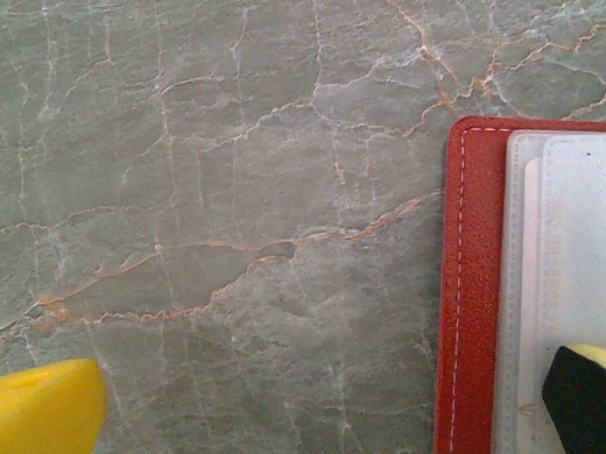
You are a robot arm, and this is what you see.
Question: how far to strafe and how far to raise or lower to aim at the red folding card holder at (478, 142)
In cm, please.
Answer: Right 3.6 cm, up 3.7 cm.

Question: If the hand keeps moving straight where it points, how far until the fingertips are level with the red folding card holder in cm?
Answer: 3.6 cm.

